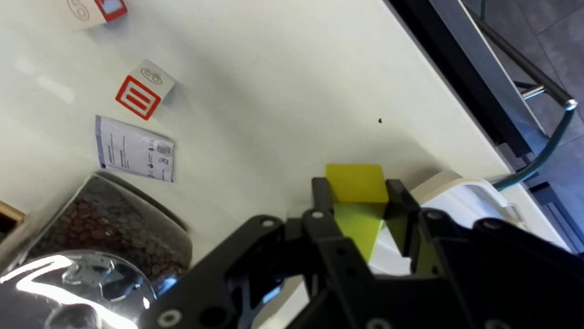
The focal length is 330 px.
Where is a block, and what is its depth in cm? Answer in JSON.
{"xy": [147, 86], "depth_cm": 26.3}
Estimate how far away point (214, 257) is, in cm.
10.1
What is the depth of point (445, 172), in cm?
29.0
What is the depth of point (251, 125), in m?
0.300
